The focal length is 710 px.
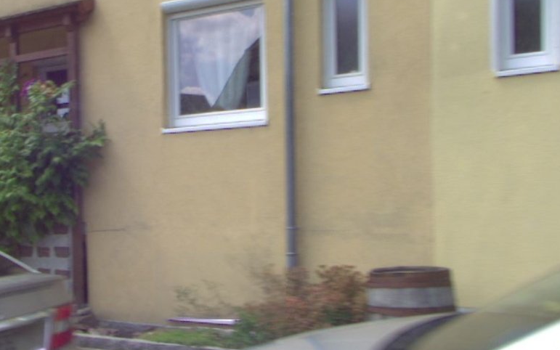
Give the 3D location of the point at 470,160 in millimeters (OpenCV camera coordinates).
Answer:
(1609, -104, 6676)

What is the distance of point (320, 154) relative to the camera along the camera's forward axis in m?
7.11

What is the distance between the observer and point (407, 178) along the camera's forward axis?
22.4 ft

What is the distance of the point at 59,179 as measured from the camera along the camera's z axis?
303 inches

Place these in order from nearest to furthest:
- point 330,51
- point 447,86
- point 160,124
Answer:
point 447,86
point 330,51
point 160,124

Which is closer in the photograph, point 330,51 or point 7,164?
point 330,51

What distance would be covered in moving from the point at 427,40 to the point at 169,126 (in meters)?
2.74

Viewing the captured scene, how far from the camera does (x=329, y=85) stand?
7225 millimetres

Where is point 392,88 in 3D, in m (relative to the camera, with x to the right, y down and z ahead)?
(0.99, -0.75, 6.87)

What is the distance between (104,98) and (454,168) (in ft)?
12.5

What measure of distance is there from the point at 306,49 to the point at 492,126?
181 centimetres

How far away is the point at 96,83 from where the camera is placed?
26.3ft

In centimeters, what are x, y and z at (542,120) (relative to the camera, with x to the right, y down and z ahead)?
(212, -42, 648)

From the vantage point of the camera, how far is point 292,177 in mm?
6940

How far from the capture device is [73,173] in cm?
779

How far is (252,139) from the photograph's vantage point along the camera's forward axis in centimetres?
734

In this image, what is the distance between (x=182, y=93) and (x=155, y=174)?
0.94 m

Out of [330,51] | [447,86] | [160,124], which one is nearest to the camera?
[447,86]

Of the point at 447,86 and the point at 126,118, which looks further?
the point at 126,118

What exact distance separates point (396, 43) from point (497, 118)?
1.08 metres

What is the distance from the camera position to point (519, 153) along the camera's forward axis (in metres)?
6.55

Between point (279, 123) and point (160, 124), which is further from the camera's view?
point (160, 124)

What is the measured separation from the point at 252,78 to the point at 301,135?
0.79m
